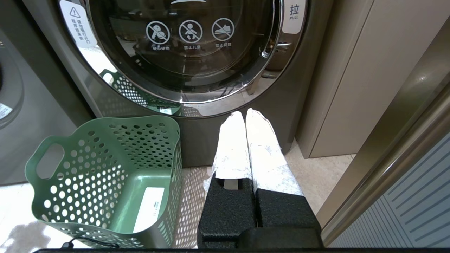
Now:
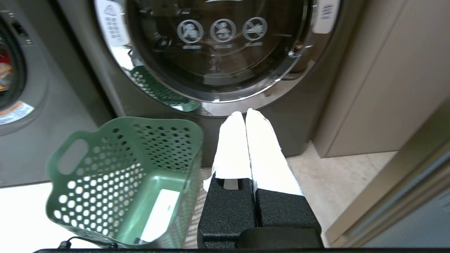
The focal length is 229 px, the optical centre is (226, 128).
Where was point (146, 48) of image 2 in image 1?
[115, 50]
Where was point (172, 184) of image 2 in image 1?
[156, 181]
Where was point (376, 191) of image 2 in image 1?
[343, 193]
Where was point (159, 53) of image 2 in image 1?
[130, 54]
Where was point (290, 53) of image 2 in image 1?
[263, 53]
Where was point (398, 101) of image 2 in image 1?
[378, 101]
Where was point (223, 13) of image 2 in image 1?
[189, 14]
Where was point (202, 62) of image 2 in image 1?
[174, 63]
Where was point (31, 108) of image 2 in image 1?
[9, 109]
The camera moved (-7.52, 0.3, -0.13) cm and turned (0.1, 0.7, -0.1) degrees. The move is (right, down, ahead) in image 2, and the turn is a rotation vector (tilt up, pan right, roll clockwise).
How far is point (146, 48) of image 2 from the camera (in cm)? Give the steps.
Same point in image 1: (115, 50)
Lens distortion: small
With the camera's turn undone = (115, 50) rotated by (-0.1, -0.7, 0.1) degrees = (112, 50)
Shift in x = 112 - 146 = -34 px
Pixels from centre = 112 - 226 = -114 px
Depth = (focal length * move right - pixels from centre * move ahead) / shift = (229 * (-7.52) - (-114) * (-0.13)) / (-34) = (-1722.08 - 14.82) / (-34) = -1736.9 / (-34) = 51.1 cm
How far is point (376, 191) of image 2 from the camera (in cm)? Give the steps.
Same point in image 1: (343, 193)
Lens distortion: small
With the camera's turn undone = (343, 193) rotated by (-0.1, -0.7, 0.1) degrees = (339, 193)
Shift in x = 339 - 376 = -37 px
Pixels from centre = 339 - 226 = 113 px
Depth = (focal length * move right - pixels from centre * move ahead) / shift = (229 * (-7.52) - 113 * (-0.13)) / (-37) = (-1722.08 - (-14.69)) / (-37) = -1707.39 / (-37) = 46.1 cm
